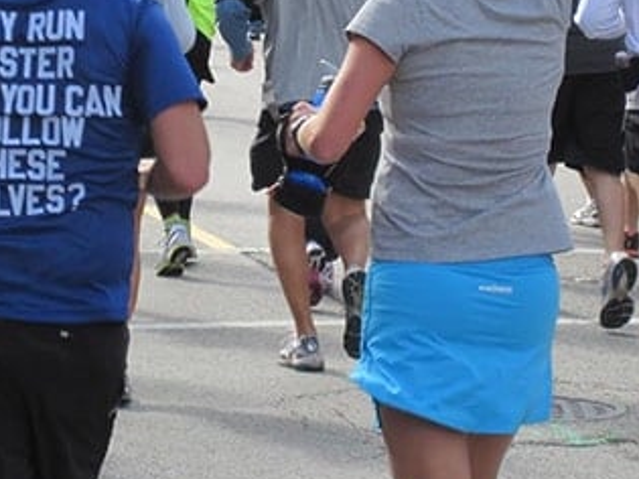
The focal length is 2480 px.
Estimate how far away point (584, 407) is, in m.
8.945
